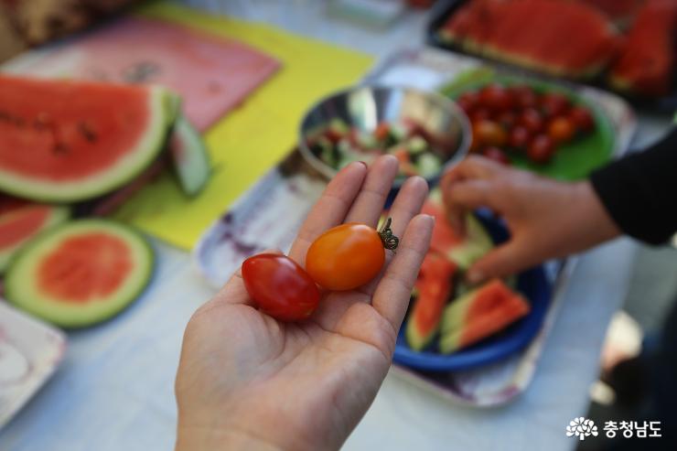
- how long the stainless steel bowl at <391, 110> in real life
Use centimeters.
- 19.4cm
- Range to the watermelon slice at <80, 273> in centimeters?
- 69.6cm
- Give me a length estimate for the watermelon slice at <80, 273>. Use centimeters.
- 14.6cm
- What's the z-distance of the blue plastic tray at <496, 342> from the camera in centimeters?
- 63.2cm
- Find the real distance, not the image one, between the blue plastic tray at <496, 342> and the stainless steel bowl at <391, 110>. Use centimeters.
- 34.7cm
